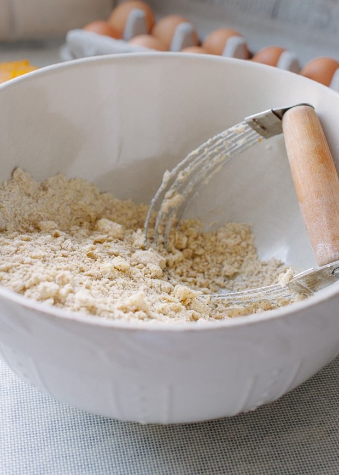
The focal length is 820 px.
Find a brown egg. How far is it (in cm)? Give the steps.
Pixel: (169, 29)
Opposite edges: (152, 28), (196, 33)
Span in the image = √((196 − 152)² + (33 − 28)²) = 44 px
Actual span ≈ 4.4 cm
Depth = focal length × actual span / span in the image = 820 × 4.4 / 44 = 82.0 cm
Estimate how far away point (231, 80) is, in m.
0.623
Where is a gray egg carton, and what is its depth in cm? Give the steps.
Pixel: (135, 28)
Opposite edges: (66, 40), (286, 58)
Span in the image = √((286 − 66)² + (58 − 40)²) = 221 px
Actual span ≈ 20.9 cm
Depth = focal length × actual span / span in the image = 820 × 20.9 / 221 = 77.5 cm
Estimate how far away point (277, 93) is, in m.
0.613
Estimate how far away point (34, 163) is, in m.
0.604
